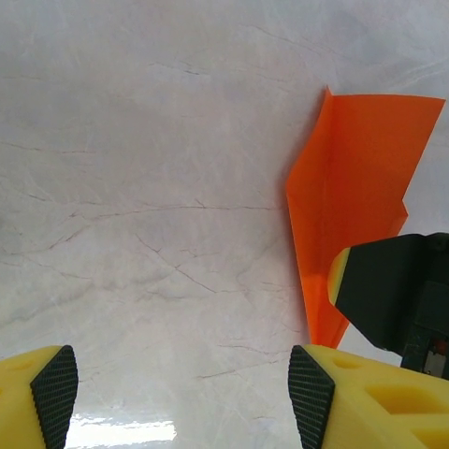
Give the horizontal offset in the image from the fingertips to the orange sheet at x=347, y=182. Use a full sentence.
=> With respect to the gripper tips, the lateral displacement of the orange sheet is 4.5 inches right.
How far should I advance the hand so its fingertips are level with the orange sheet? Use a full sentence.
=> The forward offset of the orange sheet from the gripper's fingertips along the gripper's axis is 6.7 inches.
